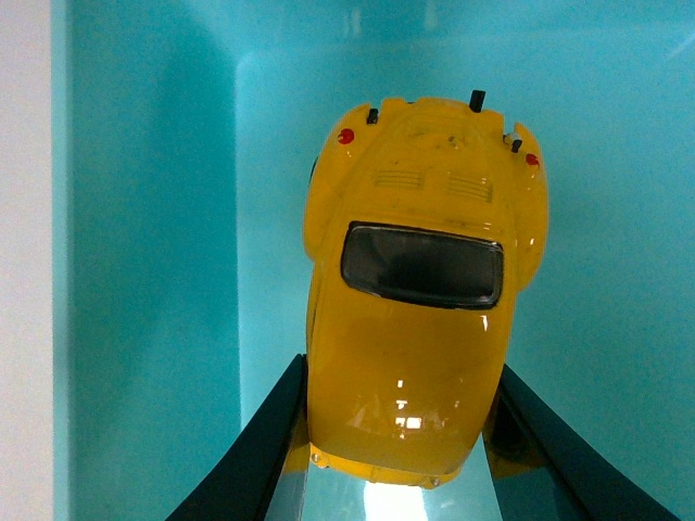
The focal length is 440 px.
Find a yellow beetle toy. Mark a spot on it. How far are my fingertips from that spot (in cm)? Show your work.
Where the fingertips would meet: at (385, 358), depth: about 10.2 cm
Yellow beetle toy: at (418, 282), depth: about 7.2 cm
Forward = object depth - fingertip depth = 7.2 - 10.2 = -3.0 cm
Right of the fingertips: about 0.3 cm
Down from the fingertips: about -1.9 cm
Distance = sqrt(forward^2 + right^2 + down^2) = sqrt((-3.0)^2 + 0.3^2 + (-1.9)^2) = 3.6 cm
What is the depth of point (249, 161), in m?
0.204
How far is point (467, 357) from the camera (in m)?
0.073
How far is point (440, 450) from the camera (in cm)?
7.7
